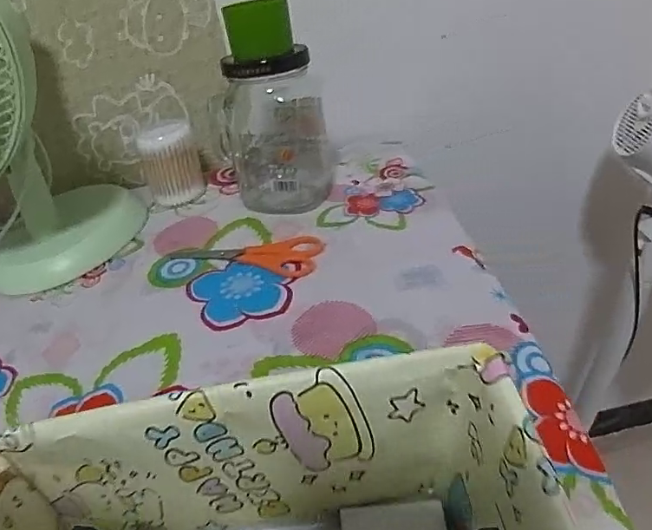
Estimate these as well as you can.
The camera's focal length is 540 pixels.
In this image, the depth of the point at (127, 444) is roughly 168 mm.
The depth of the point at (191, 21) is 492 mm.
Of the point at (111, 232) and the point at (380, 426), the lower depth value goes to the point at (380, 426).
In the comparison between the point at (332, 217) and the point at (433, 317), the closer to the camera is the point at (433, 317).
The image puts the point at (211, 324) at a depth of 353 mm.
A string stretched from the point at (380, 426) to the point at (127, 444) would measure 90 mm.
